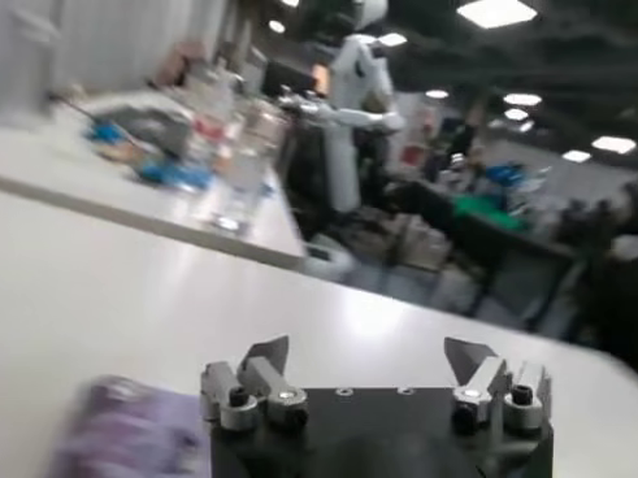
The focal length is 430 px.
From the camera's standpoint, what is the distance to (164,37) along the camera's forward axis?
468.3 cm

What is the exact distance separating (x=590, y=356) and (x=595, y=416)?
235mm

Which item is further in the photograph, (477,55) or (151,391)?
(477,55)

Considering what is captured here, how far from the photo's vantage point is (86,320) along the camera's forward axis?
0.363 meters

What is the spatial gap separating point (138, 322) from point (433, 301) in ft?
9.605

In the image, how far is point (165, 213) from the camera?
25.44 inches

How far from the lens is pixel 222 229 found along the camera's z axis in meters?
0.671

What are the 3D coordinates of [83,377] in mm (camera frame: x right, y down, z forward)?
(-165, 97, 306)

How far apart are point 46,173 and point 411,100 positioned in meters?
4.999

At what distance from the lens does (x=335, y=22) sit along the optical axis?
6.196m

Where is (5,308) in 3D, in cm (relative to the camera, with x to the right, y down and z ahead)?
(-24.4, 5.4, 34.4)

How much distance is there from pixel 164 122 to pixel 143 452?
4.060 feet

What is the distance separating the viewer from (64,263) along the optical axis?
0.432 metres

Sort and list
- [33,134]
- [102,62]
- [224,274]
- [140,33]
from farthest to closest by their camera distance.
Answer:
[140,33] → [102,62] → [33,134] → [224,274]

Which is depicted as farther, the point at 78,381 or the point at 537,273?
the point at 537,273

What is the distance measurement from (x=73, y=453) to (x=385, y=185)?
375.2 centimetres

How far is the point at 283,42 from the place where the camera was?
6201mm

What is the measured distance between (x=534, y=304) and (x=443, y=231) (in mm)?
700

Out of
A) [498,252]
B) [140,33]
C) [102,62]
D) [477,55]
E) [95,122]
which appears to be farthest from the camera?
[477,55]

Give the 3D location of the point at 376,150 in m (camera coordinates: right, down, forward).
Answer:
(0.527, -0.809, 3.906)

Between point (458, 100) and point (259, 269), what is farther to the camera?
point (458, 100)

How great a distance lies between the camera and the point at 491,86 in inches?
249.97

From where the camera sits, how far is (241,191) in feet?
2.181
